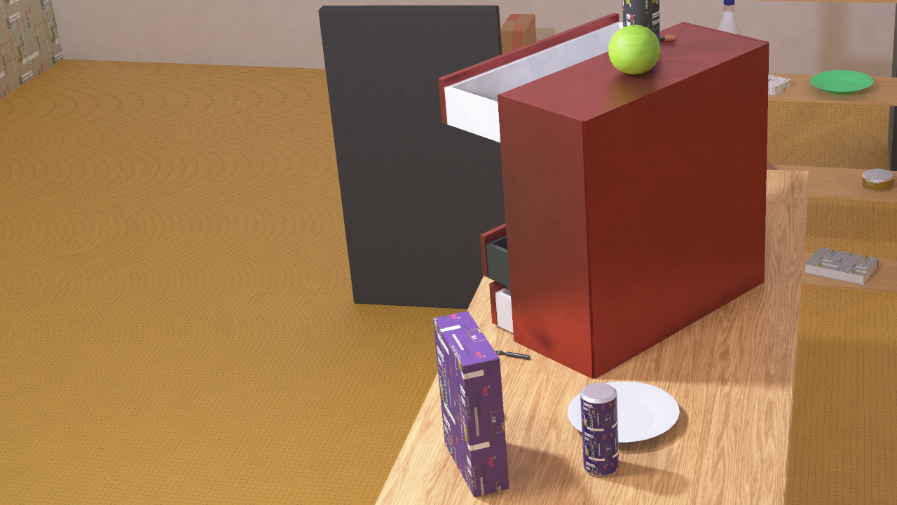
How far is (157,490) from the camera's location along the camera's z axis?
349.5 cm

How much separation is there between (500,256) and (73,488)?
1.542 metres

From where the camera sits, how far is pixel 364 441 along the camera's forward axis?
142.24 inches

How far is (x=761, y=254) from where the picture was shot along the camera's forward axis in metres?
2.615

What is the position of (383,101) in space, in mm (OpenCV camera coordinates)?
(-174, -406, 3940)

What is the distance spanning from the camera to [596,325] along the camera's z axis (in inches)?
92.92

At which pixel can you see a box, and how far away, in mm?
(471,402), 2064 mm

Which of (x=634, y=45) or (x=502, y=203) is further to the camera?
(x=502, y=203)

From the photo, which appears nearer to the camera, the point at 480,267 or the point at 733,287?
the point at 733,287

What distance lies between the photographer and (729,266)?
8.404 ft

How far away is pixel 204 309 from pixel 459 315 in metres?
2.259

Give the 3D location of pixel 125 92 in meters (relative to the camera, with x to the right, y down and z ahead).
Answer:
(-1.341, -0.661, 6.074)

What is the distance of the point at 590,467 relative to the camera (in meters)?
2.151

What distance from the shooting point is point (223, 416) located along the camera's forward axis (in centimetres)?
376.5

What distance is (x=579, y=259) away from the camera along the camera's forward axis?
91.16 inches

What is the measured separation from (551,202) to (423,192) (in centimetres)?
173.5

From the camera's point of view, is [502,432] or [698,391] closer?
[502,432]

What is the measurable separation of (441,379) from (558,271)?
0.303m
